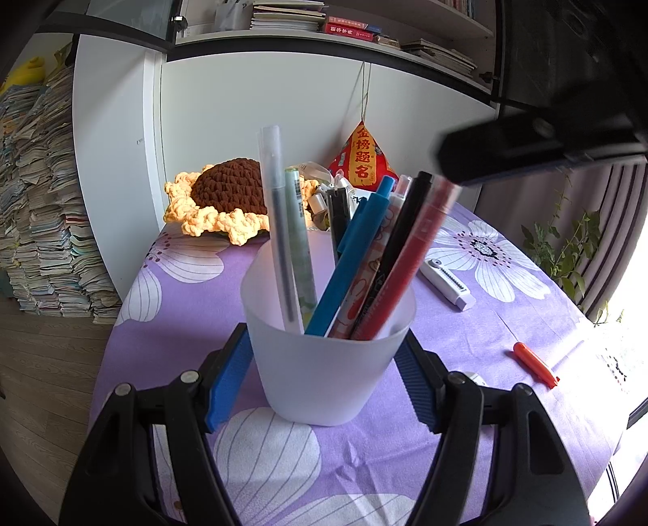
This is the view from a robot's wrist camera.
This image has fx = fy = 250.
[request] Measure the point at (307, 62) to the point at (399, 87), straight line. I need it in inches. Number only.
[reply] 10.3
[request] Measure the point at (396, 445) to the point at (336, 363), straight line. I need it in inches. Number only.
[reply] 3.7
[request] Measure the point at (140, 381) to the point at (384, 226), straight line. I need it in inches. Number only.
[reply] 7.6
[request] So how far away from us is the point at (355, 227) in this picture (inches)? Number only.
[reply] 4.5
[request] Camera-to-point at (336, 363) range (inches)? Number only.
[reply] 3.2
